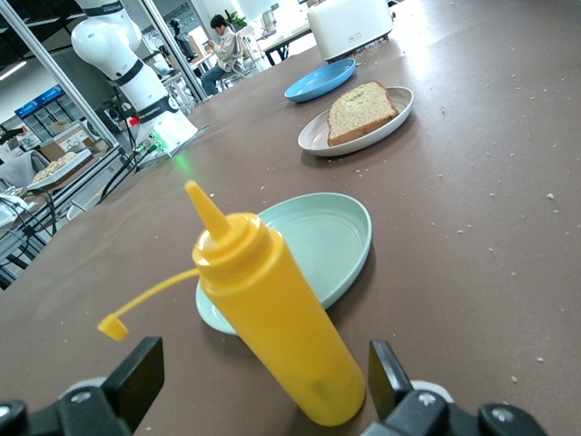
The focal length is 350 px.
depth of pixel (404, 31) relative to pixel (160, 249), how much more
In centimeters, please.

44.7

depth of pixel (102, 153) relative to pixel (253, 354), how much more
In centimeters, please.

166.2

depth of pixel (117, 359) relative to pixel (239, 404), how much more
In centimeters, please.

11.6

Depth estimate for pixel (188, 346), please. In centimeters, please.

35.3

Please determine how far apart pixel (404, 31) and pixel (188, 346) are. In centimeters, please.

104.2

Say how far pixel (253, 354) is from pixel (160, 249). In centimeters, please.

32.9

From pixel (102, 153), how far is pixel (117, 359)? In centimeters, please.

188.4

